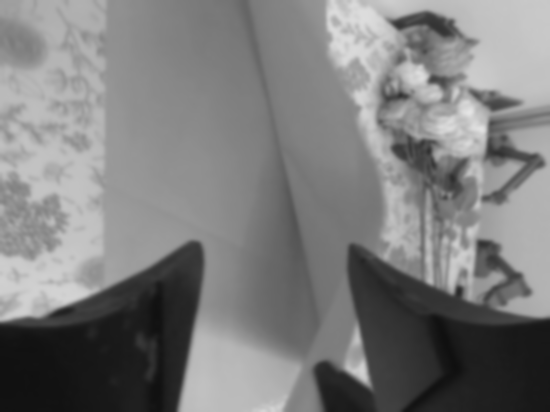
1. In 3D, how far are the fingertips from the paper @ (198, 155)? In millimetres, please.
244mm
